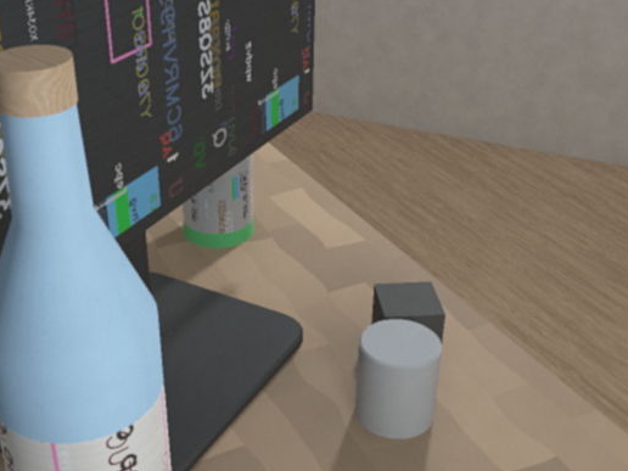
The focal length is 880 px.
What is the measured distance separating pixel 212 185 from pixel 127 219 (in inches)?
7.98

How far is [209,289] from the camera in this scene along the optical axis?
727 mm

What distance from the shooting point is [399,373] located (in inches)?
21.66

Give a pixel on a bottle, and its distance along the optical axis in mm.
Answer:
[69,332], 334 mm

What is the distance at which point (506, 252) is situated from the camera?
258.1cm

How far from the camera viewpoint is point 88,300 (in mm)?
337

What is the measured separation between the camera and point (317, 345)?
664mm

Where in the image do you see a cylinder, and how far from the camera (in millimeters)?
(397, 379), 553 millimeters

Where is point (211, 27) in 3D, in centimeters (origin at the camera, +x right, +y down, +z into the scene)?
(-6.9, -14.0, 59.0)

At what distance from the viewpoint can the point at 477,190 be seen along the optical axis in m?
2.921

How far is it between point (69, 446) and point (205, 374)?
262 mm

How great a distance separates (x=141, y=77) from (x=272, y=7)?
16.2 cm

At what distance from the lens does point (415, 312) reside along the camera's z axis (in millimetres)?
630

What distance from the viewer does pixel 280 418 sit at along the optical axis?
592 millimetres

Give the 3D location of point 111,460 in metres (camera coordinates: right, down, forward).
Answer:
(-0.086, 0.095, 0.365)

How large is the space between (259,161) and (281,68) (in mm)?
256
